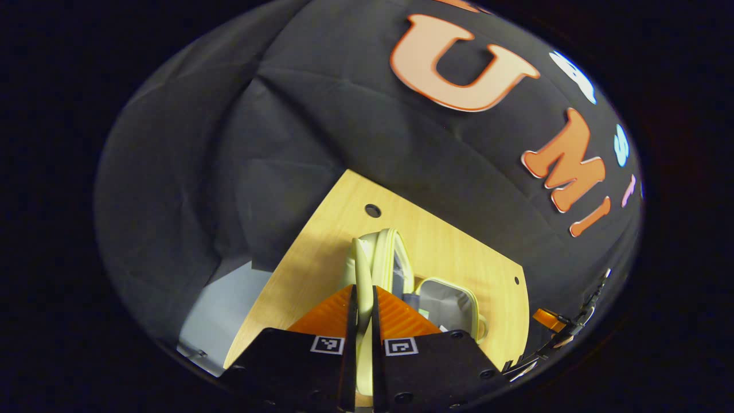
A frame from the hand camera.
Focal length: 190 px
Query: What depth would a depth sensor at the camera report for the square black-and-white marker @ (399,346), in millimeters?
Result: 61
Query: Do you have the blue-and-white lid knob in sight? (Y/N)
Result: N
